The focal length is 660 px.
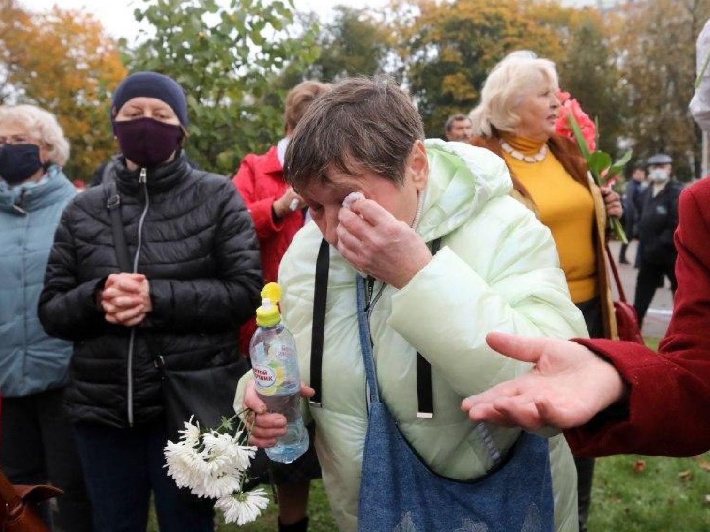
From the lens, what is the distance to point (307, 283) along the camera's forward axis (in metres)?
2.02

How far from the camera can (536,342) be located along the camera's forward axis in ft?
4.63

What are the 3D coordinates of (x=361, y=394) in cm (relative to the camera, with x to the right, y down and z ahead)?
(2, 36, 188)

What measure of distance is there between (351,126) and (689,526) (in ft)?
11.9

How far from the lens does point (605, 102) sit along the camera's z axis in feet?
109

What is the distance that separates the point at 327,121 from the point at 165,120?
1551 mm

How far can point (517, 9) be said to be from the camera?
38.1 metres

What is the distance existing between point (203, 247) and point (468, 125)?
12.9 feet

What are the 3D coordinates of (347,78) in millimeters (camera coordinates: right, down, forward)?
(-23, -573, 1975)

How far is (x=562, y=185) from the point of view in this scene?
11.4 ft

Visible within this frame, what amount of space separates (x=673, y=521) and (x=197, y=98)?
439 cm

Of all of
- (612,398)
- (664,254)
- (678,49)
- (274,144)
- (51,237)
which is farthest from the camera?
(678,49)

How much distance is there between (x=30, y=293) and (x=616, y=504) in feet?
12.2

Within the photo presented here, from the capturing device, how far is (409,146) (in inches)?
69.9

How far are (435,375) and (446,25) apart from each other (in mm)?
37232

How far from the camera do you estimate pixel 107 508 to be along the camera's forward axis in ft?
9.62

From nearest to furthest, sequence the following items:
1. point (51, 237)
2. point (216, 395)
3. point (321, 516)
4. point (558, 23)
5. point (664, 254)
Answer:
point (216, 395), point (51, 237), point (321, 516), point (664, 254), point (558, 23)

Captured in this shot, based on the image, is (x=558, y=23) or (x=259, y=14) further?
(x=558, y=23)

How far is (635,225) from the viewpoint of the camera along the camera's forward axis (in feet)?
47.0

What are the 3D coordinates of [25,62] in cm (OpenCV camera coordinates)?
(-1505, -935, 3013)

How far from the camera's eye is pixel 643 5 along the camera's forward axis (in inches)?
1458

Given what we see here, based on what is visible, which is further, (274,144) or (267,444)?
(274,144)

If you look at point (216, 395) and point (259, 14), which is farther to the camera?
point (259, 14)
